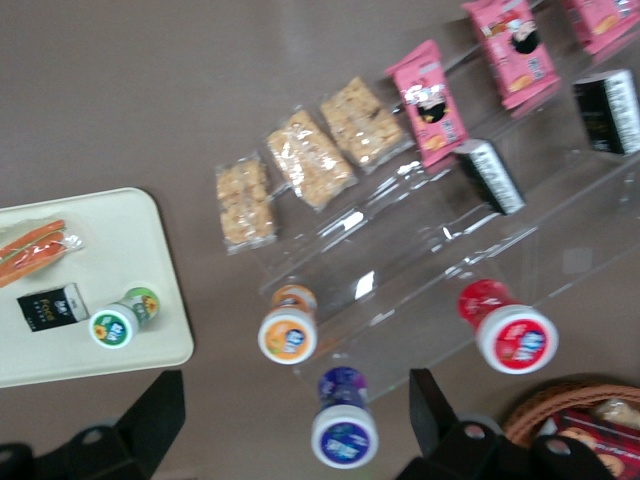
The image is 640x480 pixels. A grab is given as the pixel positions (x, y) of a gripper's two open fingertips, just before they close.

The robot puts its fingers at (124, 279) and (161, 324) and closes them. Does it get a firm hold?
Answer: No

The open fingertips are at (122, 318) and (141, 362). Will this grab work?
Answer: No

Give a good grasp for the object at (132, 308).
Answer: [[102, 297], [143, 338]]

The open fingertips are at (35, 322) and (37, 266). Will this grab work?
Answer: No

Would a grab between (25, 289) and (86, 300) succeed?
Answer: Yes

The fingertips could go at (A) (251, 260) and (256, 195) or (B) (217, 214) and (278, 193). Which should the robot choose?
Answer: B

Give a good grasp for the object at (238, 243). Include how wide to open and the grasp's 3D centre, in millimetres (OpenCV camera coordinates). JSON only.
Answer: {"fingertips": [[216, 210], [279, 196]], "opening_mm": 84, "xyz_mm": [-97, -47, 490]}

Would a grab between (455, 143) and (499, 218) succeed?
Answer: Yes

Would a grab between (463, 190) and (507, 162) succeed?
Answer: Yes

